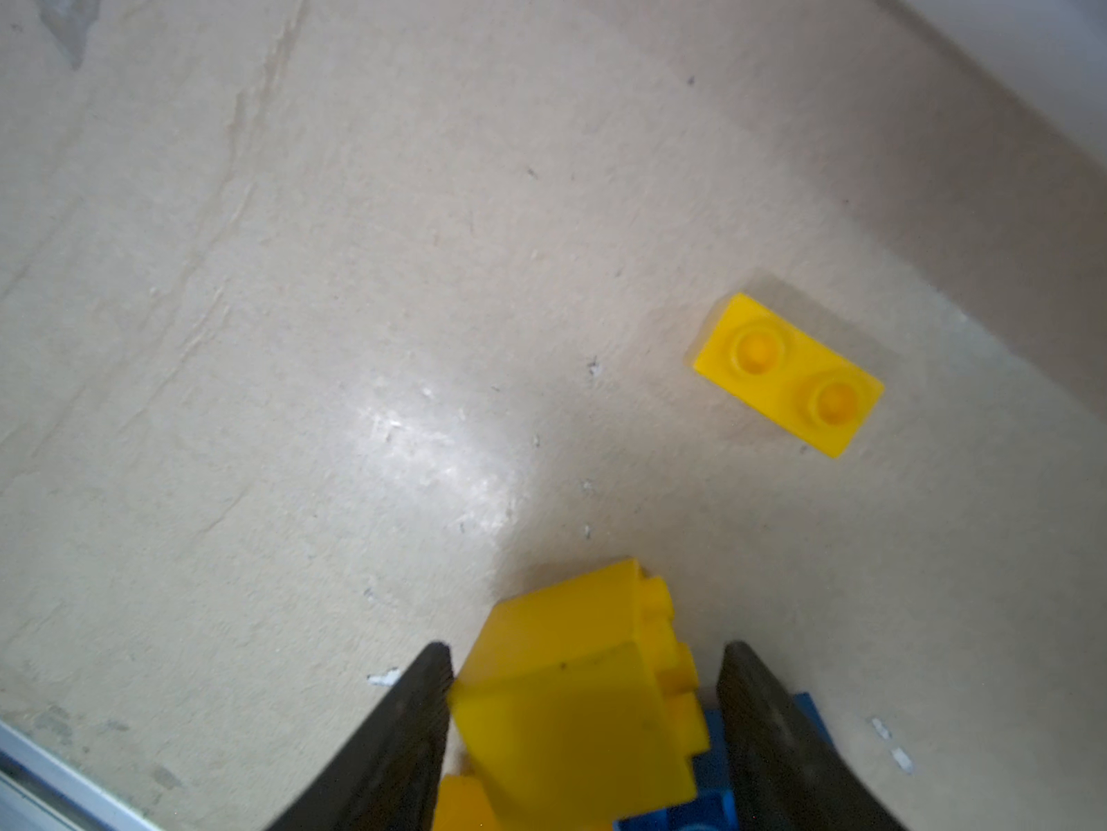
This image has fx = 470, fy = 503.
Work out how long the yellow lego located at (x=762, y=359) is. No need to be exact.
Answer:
About 3 cm.
